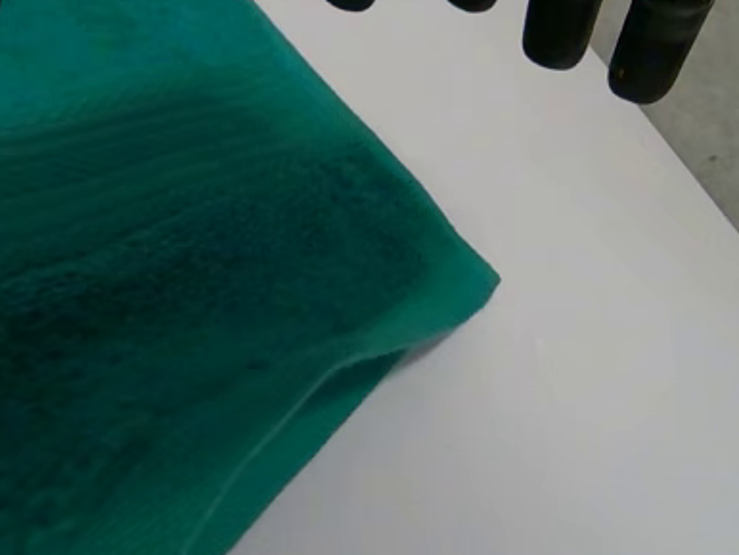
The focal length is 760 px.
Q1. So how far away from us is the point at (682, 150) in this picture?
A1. 586 millimeters

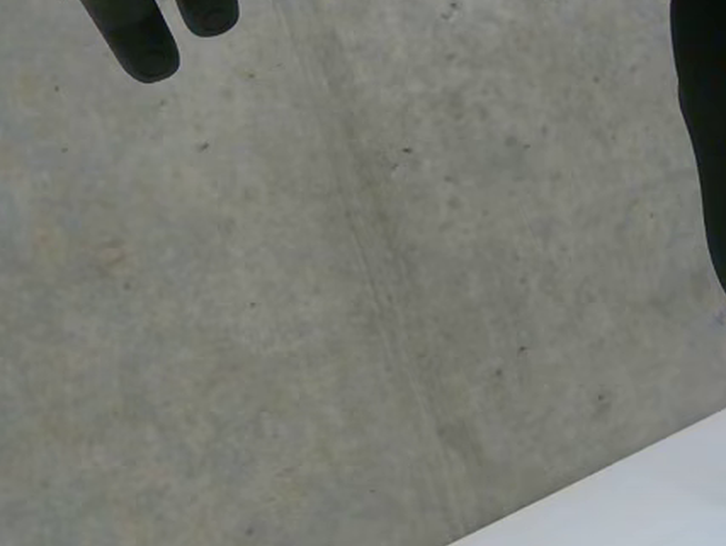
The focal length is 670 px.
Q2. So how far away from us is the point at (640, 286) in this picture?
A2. 804 millimeters

